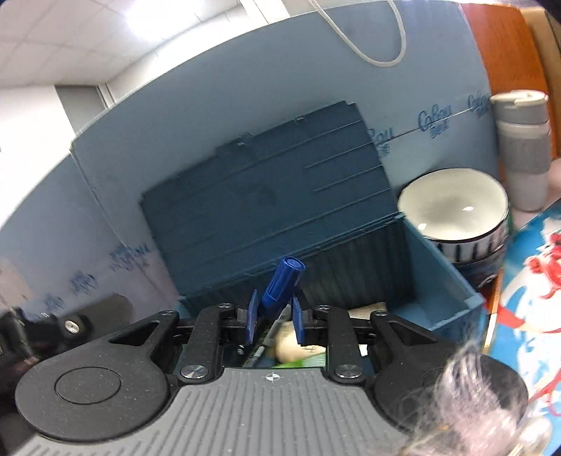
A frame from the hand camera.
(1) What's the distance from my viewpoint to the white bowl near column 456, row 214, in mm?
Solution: 204 mm
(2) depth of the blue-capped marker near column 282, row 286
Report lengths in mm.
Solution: 117 mm
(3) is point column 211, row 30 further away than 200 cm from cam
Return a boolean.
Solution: true
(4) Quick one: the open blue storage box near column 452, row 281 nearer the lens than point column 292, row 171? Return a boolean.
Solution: true
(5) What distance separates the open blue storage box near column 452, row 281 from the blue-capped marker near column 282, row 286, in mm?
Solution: 99 mm
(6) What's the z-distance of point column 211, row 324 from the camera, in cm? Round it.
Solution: 8 cm
